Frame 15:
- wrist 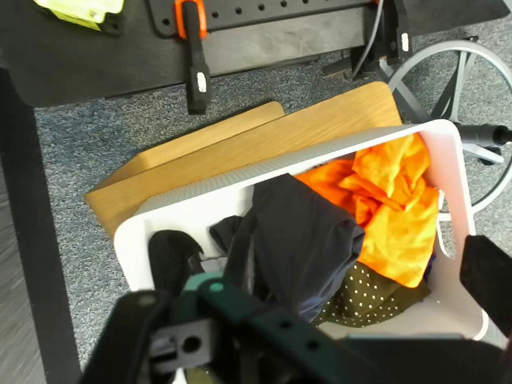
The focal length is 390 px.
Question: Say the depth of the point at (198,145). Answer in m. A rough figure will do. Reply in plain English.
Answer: It's 1.20 metres away.

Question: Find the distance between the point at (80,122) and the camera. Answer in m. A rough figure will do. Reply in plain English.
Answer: 1.17 metres from the camera.

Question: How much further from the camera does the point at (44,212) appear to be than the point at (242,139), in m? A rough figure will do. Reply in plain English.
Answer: By about 0.56 metres.

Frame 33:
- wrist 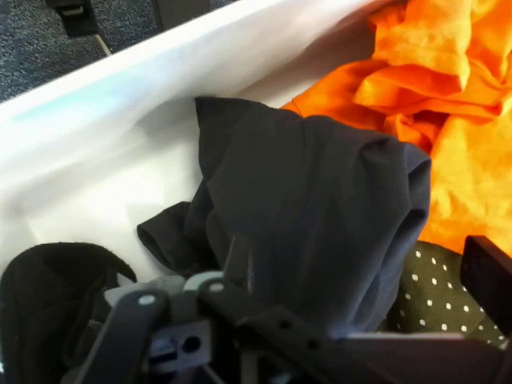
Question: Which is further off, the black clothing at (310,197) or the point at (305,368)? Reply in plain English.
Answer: It's the black clothing at (310,197).

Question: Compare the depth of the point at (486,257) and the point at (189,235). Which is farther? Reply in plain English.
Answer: The point at (189,235) lies farther out.

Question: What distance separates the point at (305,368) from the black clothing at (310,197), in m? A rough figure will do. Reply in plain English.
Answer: That's roughly 0.13 metres.

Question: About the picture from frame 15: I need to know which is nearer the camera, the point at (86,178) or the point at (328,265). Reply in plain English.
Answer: The point at (328,265) is nearer the lens.

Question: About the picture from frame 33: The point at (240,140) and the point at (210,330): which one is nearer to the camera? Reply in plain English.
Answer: The point at (210,330) is the nearer one.

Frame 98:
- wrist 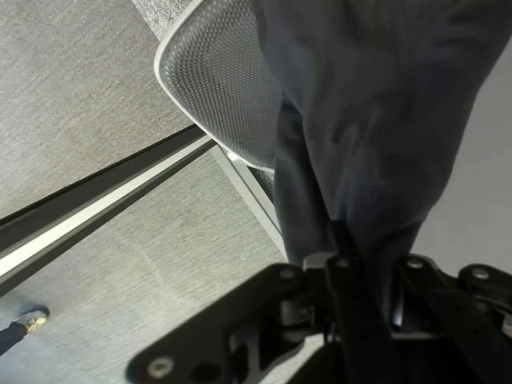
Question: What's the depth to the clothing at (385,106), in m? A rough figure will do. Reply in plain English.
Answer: That's 0.15 metres.

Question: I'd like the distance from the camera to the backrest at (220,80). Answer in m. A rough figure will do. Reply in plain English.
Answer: 0.28 metres from the camera.

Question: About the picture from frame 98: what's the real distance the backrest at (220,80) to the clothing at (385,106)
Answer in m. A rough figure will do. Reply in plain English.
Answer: They're about 0.16 metres apart.

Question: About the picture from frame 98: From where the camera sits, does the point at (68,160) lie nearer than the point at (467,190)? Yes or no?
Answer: no

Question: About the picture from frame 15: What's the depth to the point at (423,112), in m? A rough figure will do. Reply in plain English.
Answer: Depth: 1.17 metres.

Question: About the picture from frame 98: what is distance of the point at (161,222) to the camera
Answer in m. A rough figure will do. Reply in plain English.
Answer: It's about 1.77 metres away.

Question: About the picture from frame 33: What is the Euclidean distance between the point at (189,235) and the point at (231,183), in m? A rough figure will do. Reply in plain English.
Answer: Somewhere around 0.07 metres.

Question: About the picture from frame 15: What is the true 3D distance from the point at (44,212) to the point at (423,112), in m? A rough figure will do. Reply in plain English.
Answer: The distance is about 1.14 metres.

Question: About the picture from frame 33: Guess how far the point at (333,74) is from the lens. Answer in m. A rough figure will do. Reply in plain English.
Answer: Depth: 0.28 metres.

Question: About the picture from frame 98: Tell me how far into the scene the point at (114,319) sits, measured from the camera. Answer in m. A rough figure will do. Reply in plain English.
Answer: That's 2.07 metres.

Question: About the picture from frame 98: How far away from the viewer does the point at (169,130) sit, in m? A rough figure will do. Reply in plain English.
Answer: Close to 1.64 metres.

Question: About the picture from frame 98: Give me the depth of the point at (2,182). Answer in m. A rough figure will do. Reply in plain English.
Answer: I'd say 1.95 metres.

